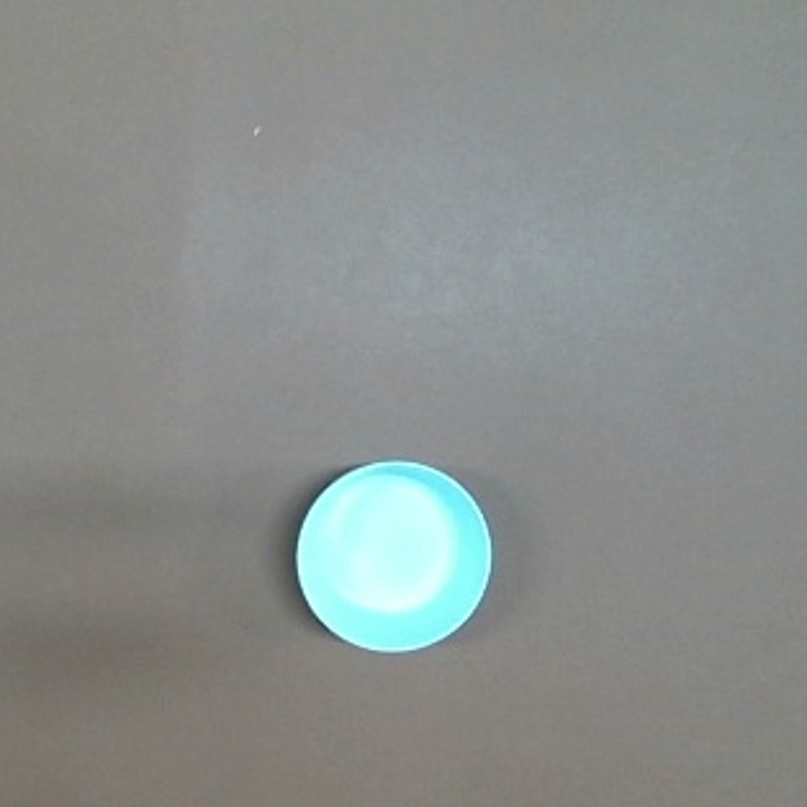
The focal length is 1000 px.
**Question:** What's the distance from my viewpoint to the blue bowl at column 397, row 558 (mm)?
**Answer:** 651 millimetres

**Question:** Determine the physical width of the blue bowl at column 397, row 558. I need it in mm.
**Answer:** 125 millimetres

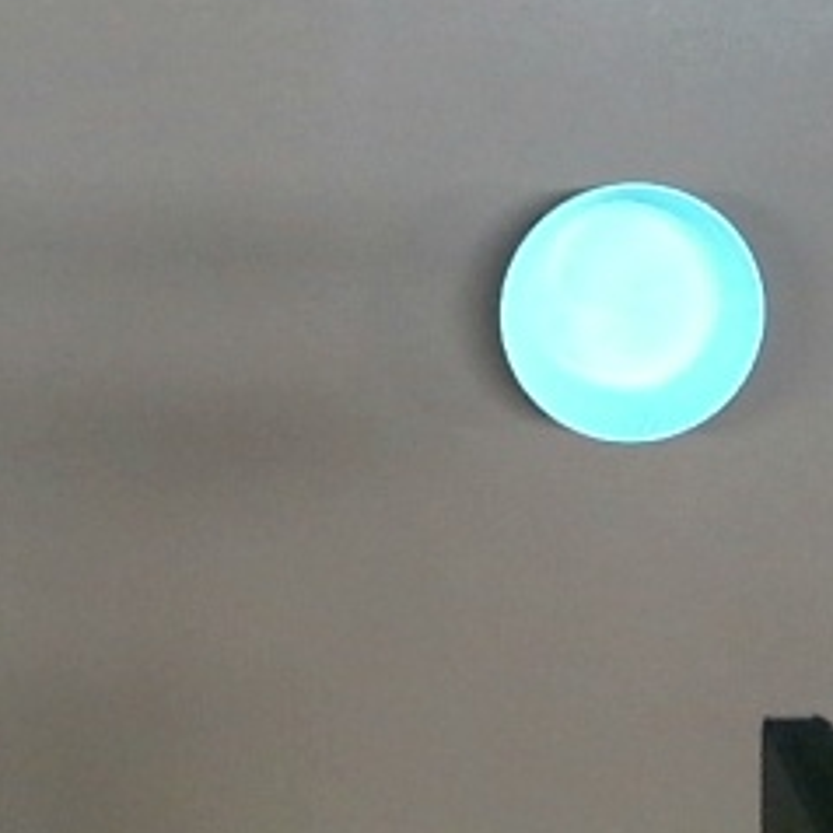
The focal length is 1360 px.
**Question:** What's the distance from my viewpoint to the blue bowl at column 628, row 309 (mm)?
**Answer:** 651 millimetres

